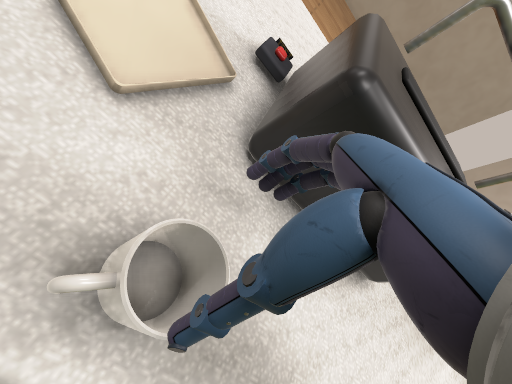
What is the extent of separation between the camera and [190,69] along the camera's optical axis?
0.380 meters

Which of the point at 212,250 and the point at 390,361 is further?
the point at 390,361

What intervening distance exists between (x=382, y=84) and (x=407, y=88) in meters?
0.128

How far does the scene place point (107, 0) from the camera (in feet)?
1.042

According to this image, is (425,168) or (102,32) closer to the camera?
(425,168)

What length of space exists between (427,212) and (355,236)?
0.022 meters

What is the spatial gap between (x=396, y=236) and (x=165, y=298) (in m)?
0.251

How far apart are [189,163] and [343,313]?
399 millimetres

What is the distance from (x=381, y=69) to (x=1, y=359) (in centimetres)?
44.9

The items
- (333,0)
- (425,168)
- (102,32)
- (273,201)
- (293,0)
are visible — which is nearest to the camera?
(425,168)

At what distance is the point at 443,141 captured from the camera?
411 millimetres

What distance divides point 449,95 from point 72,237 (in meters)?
7.126

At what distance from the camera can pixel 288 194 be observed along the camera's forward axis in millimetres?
226

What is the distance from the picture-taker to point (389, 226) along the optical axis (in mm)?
73

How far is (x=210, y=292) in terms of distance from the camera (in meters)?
0.224

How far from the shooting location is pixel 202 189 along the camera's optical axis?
0.335m

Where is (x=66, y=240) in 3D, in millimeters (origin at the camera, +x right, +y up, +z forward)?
(-173, -44, 221)

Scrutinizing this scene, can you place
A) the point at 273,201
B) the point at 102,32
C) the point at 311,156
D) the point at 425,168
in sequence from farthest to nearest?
the point at 273,201 → the point at 102,32 → the point at 311,156 → the point at 425,168

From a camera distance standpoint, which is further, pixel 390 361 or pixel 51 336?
pixel 390 361

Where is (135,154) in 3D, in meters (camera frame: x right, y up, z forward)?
(-0.143, 0.044, 0.287)

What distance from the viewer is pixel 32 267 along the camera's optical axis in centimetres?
20.1

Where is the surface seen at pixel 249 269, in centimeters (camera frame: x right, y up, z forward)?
(-0.3, -3.5, 10.9)

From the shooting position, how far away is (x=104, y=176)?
0.844ft
